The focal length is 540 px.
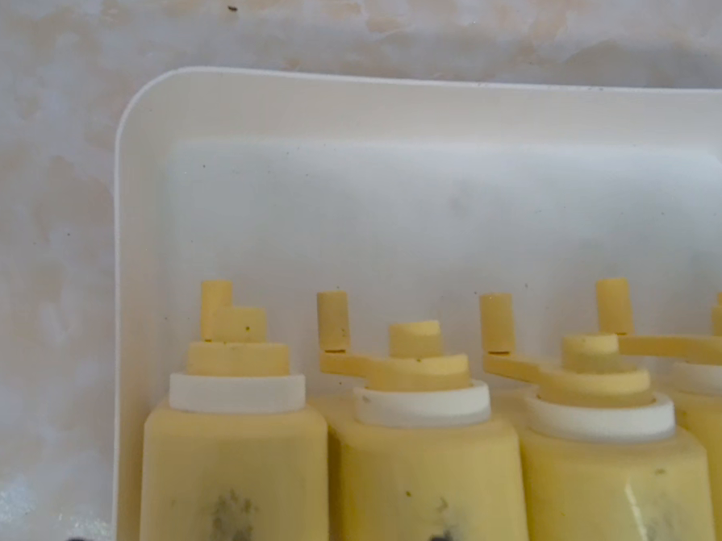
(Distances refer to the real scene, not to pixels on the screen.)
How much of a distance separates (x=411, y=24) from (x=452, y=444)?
6.79 inches

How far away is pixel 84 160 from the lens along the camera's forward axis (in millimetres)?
191

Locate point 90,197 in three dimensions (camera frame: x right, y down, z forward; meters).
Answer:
(-0.103, -0.026, 0.190)

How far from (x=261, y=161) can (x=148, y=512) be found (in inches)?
5.11

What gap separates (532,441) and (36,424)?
0.161 meters

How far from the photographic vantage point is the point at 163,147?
195mm

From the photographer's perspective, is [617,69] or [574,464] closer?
[574,464]

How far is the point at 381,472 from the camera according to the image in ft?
0.418

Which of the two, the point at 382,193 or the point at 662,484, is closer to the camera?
the point at 662,484

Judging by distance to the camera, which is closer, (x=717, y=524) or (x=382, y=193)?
(x=717, y=524)

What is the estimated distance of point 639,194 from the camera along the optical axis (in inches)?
10.13

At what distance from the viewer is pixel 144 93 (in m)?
0.161

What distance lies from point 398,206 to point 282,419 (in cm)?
11.9

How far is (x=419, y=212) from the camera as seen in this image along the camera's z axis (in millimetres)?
227

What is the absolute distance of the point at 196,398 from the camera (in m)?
0.122

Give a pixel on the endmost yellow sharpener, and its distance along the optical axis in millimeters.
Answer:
(232, 514), 113 millimeters

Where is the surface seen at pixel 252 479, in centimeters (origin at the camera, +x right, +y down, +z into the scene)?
(-2.4, 4.2, 11.5)

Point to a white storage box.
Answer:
(415, 86)

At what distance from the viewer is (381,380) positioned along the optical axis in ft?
0.462
